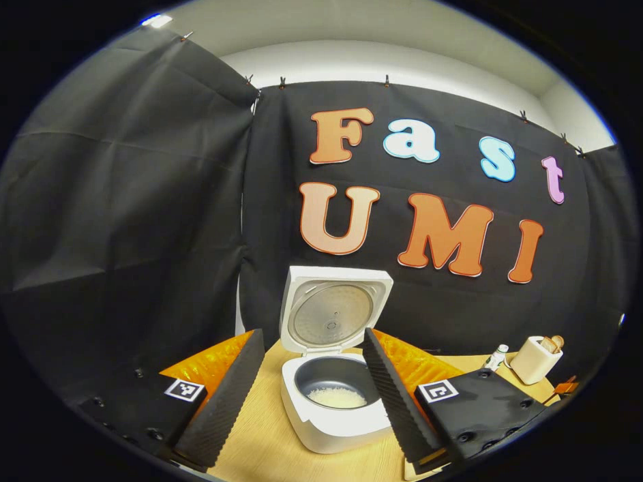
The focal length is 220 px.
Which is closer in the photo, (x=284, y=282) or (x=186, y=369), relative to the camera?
(x=186, y=369)

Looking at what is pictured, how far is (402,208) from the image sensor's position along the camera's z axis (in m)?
0.793

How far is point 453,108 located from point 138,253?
1.435m

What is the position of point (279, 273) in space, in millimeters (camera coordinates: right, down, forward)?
(-189, 170, 970)

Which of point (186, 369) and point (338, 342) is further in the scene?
point (338, 342)

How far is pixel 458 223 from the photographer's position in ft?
2.392

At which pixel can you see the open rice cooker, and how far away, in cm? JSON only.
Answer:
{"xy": [332, 398], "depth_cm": 42.0}

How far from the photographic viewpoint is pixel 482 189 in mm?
698

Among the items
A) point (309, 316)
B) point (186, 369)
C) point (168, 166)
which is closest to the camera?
point (186, 369)

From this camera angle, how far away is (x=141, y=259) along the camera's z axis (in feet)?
1.606

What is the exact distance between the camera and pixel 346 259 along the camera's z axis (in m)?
0.852

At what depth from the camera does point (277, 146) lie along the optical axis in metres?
0.945

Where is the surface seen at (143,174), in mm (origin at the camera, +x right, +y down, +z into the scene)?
(-542, -236, 471)

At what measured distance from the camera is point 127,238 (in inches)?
17.21

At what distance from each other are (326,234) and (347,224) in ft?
0.319

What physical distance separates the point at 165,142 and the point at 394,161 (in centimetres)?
87.3

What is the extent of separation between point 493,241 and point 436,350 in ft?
1.871

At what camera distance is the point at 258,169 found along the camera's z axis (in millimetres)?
961
